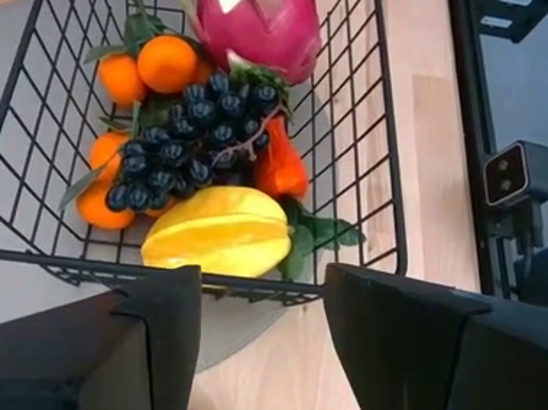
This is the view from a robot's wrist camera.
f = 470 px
Q1. Is point x=240, y=210 or is point x=161, y=283 the farther one from the camera?
(a) point x=240, y=210
(b) point x=161, y=283
A1. a

Q2. If I'm looking through this camera, how far away is point x=93, y=134?
(a) 15.5 inches
(b) 30.2 inches
A2. a

Q3. Find the real distance, not the image one, between point x=161, y=283 and point x=93, y=134.
(a) 13.8 inches
(b) 2.4 inches
(c) 4.3 inches
(d) 7.7 inches
A3. a

Q4. Depth check: which is nearer the camera, point x=70, y=23 or point x=181, y=277?
(a) point x=181, y=277
(b) point x=70, y=23
A4. a

Q5. Is the gap between the camera and point x=529, y=246 smaller than 10 inches?
(a) Yes
(b) No
A5. b

Q6. How much distance separates the camera from point x=62, y=3?
(a) 11.2 inches
(b) 7.1 inches
(c) 17.8 inches
A6. c

Q7. Distance from point x=62, y=3 to point x=529, y=246?
(a) 38.6 inches
(b) 27.2 inches
(c) 19.2 inches
A7. c

